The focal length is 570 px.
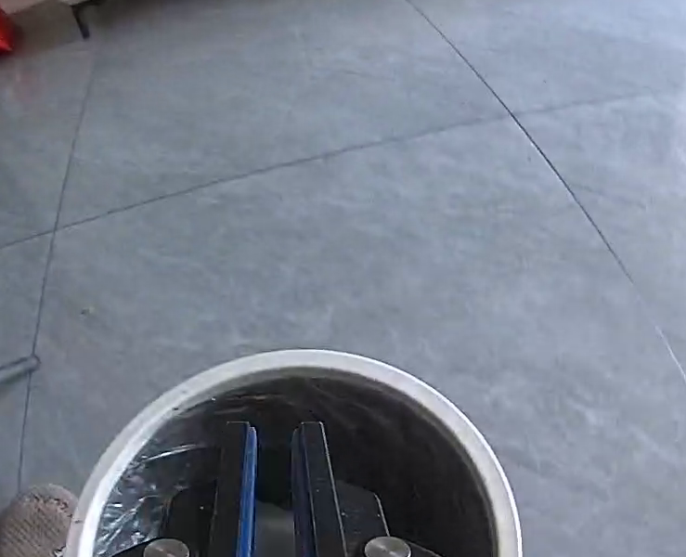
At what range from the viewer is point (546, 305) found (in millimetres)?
651

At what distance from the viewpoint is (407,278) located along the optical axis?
70.0 centimetres

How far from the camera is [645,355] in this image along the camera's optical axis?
0.588 metres

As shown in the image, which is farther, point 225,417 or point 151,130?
point 151,130

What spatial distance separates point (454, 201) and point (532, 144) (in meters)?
0.188

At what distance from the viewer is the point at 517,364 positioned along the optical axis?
605 mm

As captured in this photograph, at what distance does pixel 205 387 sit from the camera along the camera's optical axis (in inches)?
12.80

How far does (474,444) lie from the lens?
0.288 metres

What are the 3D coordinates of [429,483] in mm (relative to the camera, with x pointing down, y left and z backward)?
(121, -54, -325)

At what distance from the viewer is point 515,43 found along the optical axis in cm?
106.5

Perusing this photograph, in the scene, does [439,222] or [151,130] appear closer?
[439,222]

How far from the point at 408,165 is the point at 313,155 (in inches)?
6.02

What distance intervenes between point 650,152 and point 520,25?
46.7 centimetres

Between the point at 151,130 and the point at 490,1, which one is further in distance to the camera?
the point at 490,1

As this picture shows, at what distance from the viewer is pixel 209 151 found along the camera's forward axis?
0.932 metres

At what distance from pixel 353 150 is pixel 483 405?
46.5 cm

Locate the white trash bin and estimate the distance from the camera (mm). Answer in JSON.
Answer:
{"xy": [479, 478], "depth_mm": 276}

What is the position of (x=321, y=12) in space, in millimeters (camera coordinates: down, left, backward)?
(-625, 36, -1247)
